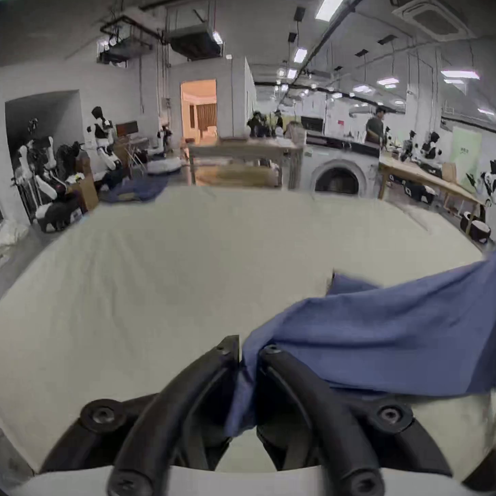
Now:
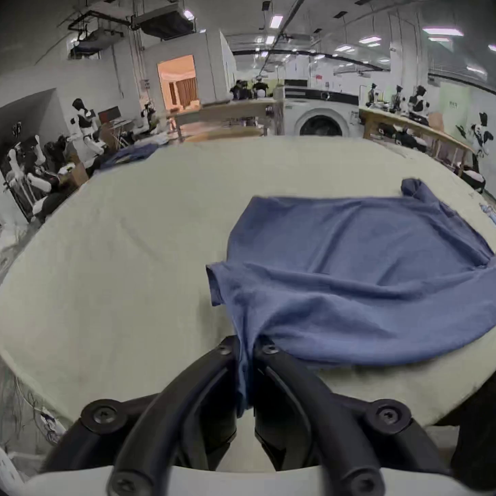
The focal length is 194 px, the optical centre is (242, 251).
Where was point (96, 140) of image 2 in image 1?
[110, 153]
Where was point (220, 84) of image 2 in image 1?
[239, 116]
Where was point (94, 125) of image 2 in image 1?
[109, 137]
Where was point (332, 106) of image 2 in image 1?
[351, 157]
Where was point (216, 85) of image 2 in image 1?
[234, 116]
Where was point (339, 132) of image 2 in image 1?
[356, 186]
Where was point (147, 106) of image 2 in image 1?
[165, 127]
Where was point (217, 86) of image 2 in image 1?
[235, 117]
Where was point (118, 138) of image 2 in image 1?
[132, 155]
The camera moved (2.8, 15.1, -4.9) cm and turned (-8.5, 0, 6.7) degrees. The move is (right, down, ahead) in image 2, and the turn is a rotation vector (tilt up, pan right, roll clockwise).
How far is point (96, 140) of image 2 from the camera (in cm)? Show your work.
In image 1: (110, 153)
Lens distortion: too large to triangulate
Depth: about 241.0 cm
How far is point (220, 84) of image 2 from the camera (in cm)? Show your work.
In image 1: (239, 116)
Lens distortion: too large to triangulate
Depth: about 427.8 cm
